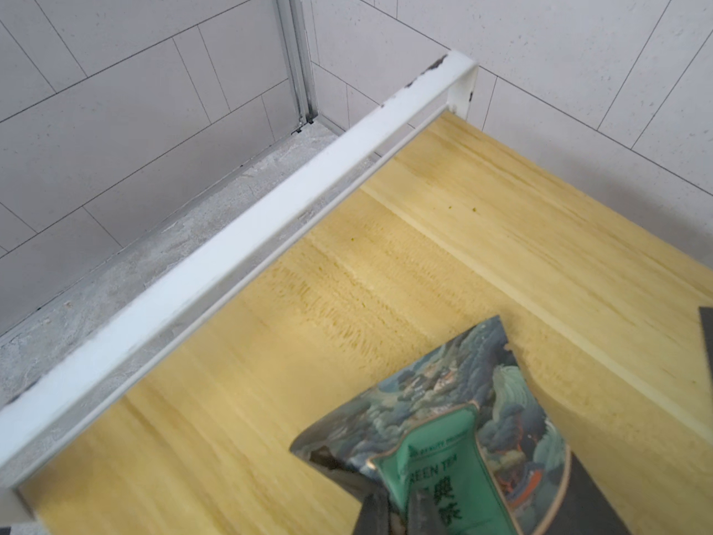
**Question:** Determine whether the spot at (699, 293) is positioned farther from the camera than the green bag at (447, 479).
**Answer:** yes

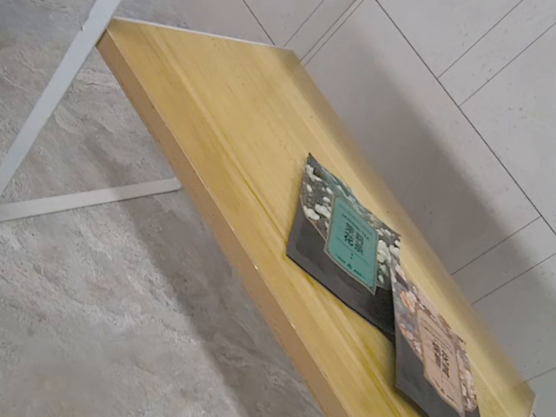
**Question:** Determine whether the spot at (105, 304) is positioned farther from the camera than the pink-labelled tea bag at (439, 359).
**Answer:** yes

